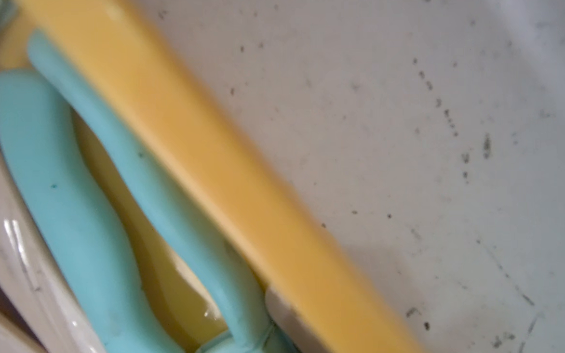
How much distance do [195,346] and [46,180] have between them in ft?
0.200

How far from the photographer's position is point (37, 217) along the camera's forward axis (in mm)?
83

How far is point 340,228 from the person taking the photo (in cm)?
9.4

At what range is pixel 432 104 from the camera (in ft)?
0.284

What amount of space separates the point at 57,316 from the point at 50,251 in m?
0.019

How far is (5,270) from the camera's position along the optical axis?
0.087 metres

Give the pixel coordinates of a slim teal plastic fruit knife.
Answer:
[193,235]

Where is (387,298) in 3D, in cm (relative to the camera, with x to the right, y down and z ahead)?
(3.3, 3.6, 9.7)

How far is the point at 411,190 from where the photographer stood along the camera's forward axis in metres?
0.091

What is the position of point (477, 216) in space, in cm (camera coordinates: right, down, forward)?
(5.6, 1.1, 9.0)

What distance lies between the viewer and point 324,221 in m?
0.094

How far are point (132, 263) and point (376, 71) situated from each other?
0.082 meters

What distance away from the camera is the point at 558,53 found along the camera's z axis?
8.2cm

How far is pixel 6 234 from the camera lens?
0.085 meters

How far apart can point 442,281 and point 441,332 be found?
1.7 cm
